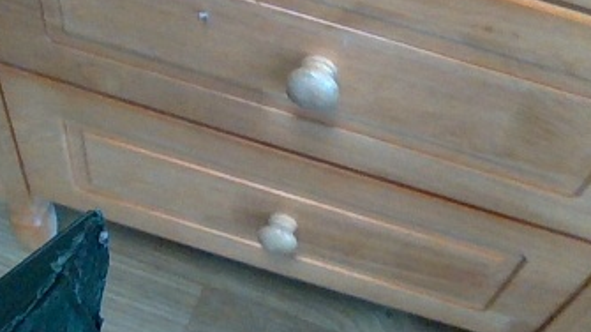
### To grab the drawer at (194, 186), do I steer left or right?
left

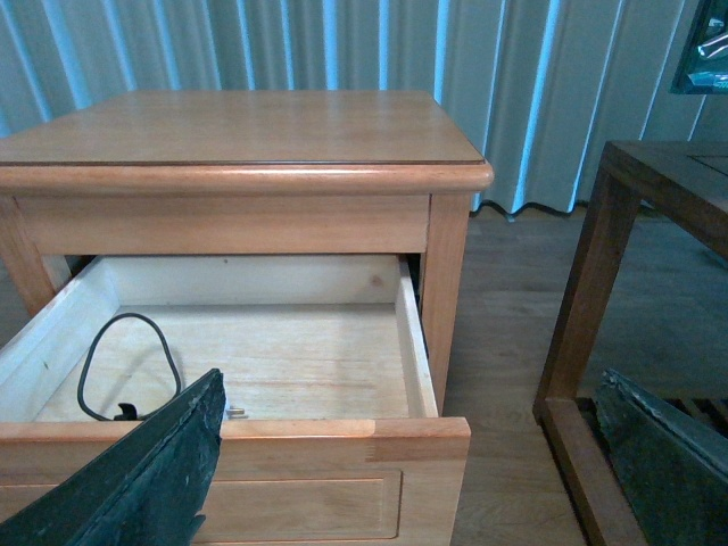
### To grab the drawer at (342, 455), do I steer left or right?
left

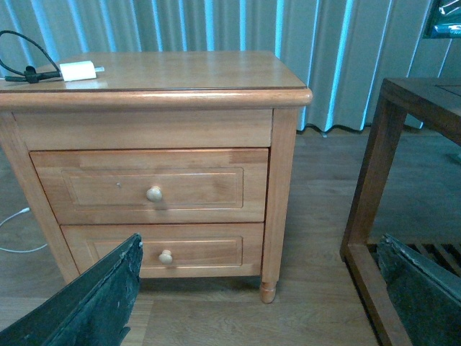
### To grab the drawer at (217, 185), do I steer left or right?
left

